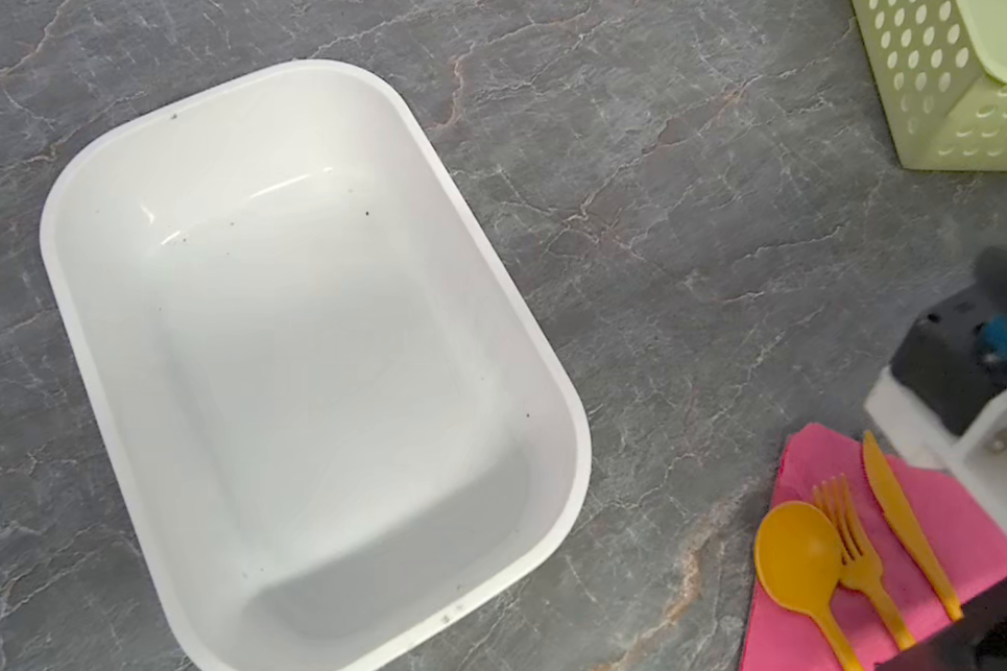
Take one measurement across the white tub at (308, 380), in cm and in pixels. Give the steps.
Actual size ≈ 24.5 cm
Opposite edges: (161, 107), (438, 633)
Size in pixels = √((438 − 161)² + (633 − 107)²) = 594 px
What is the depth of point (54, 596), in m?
0.300
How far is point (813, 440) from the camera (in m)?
0.341
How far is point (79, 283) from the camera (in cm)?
29.2
